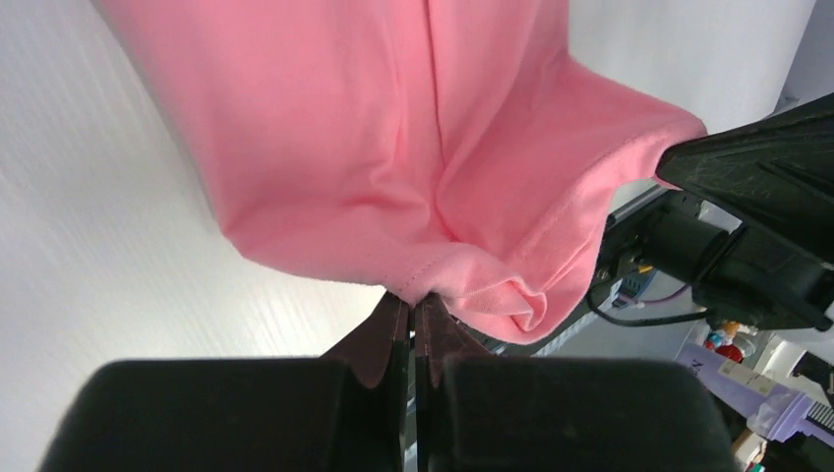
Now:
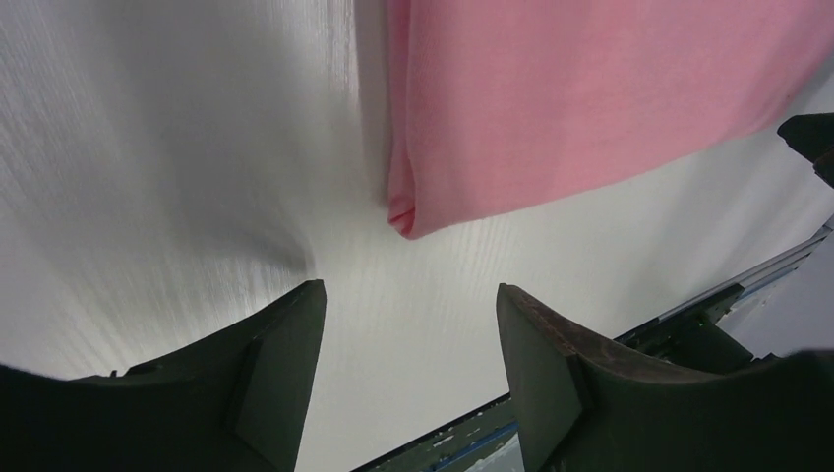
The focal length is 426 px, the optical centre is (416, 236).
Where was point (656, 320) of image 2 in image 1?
[609, 217]
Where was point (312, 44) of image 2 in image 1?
out of view
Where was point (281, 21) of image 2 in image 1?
out of view
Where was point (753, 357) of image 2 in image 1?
[727, 231]
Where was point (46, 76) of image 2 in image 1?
out of view
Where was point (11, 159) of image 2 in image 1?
out of view
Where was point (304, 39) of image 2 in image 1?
out of view
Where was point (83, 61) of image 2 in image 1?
out of view
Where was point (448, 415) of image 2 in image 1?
hidden
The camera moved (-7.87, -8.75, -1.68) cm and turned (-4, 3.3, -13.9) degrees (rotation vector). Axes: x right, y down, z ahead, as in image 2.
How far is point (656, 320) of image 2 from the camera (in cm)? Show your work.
In image 1: (609, 217)
Lens distortion: small
Without the rotation = (609, 217) rotated by (4, -3.3, 13.9) degrees = (583, 231)
Parallax in y = 231 - 320 = -89 px
Pixels from centre = 231 - 236 = -5 px
Depth = (focal length * move down - pixels from centre * move ahead) / parallax = (426 * (-8.75) - (-5) * (-1.68)) / (-89) = (-3727.5 - 8.4) / (-89) = -3735.9 / (-89) = 42.0 cm
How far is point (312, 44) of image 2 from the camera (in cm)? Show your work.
In image 1: out of view, so can't triangulate
Depth ~ 10.5 cm
